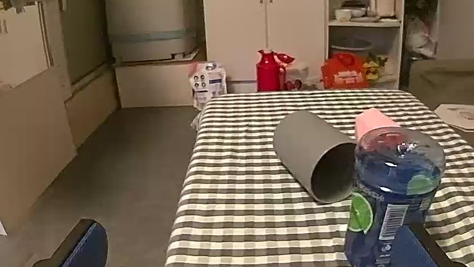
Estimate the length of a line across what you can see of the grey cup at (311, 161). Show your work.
Actual span ~ 6.8 cm
Edge pixels: (294, 178), (342, 132)
Span in pixels = sqrt((342 - 294)**2 + (178 - 132)**2) = 66 px
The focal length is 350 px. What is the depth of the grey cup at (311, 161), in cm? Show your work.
Distance = focal length * actual span / span in pixels = 350 * 6.8 / 66 = 36.1 cm
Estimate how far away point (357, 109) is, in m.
0.577
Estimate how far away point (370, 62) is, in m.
2.113
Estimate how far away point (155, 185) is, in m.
1.294
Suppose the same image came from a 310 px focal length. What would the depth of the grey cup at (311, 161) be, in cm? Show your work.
Distance = focal length * actual span / span in pixels = 310 * 6.8 / 66 = 31.9 cm
